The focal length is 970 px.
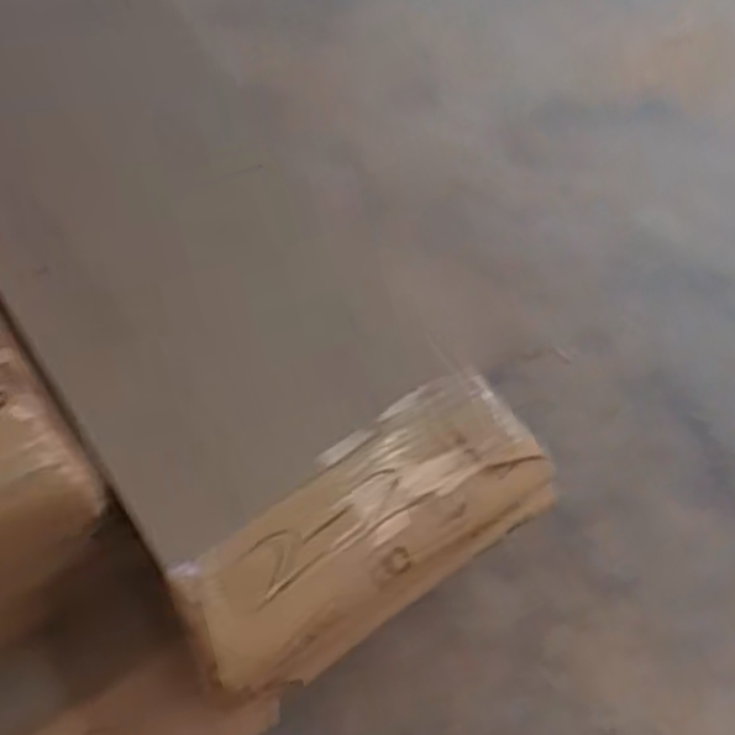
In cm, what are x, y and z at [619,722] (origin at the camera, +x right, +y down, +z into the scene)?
(33.4, 47.2, 125.3)

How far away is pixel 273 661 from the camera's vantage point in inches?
38.31

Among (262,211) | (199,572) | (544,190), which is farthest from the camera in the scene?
(544,190)

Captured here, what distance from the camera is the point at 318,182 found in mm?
1485

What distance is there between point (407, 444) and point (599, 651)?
0.491 metres

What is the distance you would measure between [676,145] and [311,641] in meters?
1.137

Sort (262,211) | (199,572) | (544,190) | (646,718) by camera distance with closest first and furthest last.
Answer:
(199,572) < (646,718) < (262,211) < (544,190)

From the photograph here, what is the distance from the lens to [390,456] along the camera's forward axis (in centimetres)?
103.8

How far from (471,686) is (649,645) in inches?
10.05

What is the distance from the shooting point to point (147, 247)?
1113mm

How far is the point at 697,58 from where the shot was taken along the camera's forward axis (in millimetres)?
1760

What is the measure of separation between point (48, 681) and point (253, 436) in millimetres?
401

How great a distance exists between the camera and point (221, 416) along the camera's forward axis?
1324 millimetres

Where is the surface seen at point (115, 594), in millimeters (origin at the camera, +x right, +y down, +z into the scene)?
(-297, 269, 1164)

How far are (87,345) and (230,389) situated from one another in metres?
0.190

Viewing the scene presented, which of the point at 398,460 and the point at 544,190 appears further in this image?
the point at 544,190

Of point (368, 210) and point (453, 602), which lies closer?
point (453, 602)

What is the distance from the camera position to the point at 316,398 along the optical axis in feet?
4.426

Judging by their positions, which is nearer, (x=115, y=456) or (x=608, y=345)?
(x=115, y=456)

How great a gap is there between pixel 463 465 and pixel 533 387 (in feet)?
1.474

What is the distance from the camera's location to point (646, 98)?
1742 millimetres

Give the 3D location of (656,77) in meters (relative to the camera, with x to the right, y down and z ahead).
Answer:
(0.525, -0.527, 1.764)

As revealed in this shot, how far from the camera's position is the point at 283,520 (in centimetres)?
100.4
